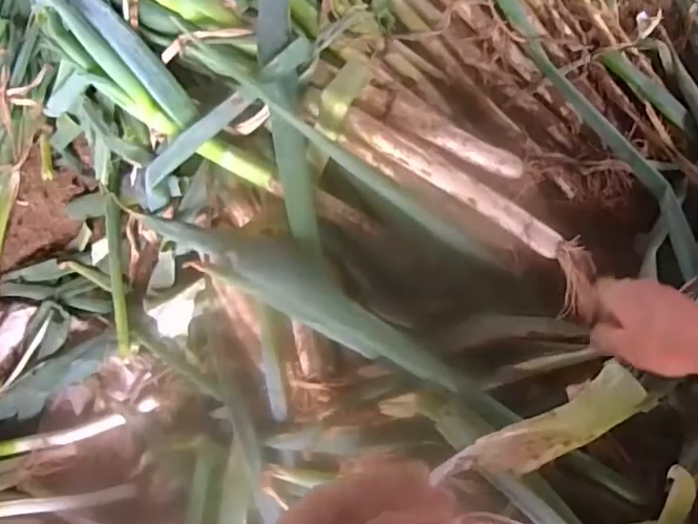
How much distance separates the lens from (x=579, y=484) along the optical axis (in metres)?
0.499

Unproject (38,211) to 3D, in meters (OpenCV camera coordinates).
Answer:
(-0.512, -0.090, 0.971)

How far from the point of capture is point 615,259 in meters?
0.595

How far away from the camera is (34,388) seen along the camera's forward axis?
857 mm

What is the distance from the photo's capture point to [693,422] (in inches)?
19.45

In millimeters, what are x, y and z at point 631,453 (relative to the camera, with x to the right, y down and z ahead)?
(240, 164, 500)

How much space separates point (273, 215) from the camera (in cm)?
67.8

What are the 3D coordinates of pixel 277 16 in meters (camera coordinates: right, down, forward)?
(-0.083, -0.260, 0.651)

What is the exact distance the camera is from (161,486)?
759mm

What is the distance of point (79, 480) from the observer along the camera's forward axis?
79.8cm

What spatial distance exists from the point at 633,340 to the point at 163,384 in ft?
1.942

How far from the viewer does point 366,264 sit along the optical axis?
0.629 metres

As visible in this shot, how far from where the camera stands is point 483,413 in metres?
0.524

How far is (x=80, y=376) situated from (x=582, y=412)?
0.689m
